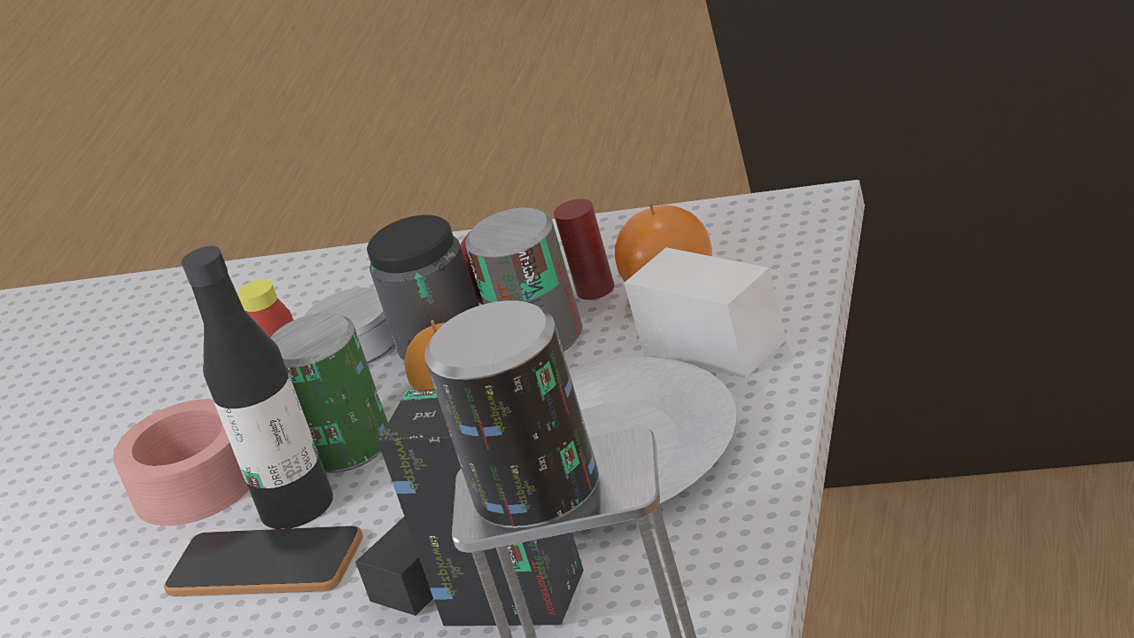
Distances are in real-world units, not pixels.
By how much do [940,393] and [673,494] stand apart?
130.0 cm

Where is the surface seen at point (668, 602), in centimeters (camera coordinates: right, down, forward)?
(5.8, 16.3, 127.2)

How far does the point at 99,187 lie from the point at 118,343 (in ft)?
7.97

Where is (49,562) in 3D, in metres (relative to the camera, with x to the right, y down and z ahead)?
(-0.412, 0.194, 1.761)

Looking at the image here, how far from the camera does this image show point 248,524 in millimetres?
1736

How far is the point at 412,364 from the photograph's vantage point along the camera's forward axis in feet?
5.86

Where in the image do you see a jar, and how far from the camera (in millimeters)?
(419, 276), 1821 millimeters

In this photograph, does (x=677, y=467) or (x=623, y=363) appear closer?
(x=677, y=467)

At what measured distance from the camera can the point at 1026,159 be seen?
8.640 feet

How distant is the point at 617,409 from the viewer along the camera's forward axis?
1736 millimetres

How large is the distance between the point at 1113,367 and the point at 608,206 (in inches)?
48.19

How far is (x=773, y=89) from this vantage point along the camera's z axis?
2645 mm

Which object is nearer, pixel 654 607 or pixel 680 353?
pixel 654 607

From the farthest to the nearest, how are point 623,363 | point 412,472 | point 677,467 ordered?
point 623,363
point 677,467
point 412,472

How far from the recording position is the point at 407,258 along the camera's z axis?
1814 millimetres

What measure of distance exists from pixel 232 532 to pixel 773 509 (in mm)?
430

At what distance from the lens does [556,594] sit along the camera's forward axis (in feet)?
5.00

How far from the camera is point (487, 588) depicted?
1.27 metres

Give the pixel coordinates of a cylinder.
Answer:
[584,249]
